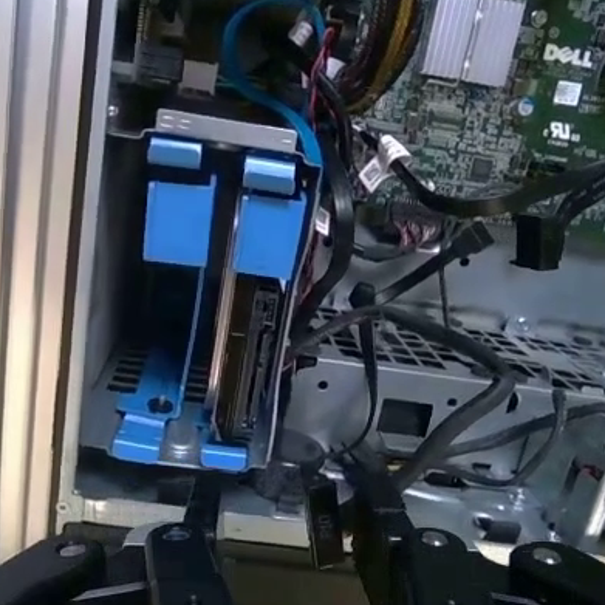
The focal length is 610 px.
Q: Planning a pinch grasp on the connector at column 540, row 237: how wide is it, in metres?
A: 0.011 m.
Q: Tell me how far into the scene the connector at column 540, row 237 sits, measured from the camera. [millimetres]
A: 151 mm.
